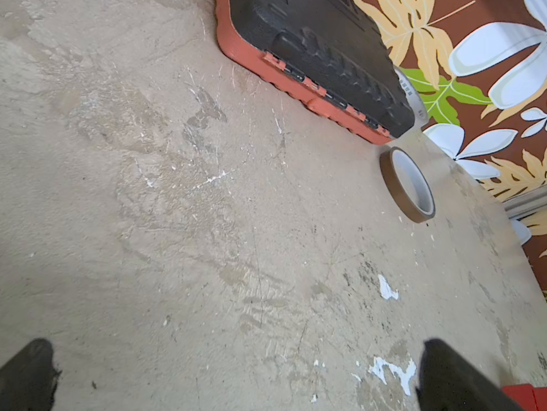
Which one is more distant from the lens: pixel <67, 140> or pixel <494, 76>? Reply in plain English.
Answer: Pixel <494, 76> sits farther back.
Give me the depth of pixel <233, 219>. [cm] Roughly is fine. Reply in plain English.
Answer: Estimated at 26 cm.
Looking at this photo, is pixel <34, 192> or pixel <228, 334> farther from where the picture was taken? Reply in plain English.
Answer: Pixel <228, 334> is the farther one.
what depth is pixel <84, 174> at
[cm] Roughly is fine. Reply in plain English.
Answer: About 19 cm from the camera.
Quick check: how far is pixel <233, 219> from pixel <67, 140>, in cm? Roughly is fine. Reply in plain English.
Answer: Just about 11 cm.
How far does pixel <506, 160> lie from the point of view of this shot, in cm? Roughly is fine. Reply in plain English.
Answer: Approximately 79 cm.
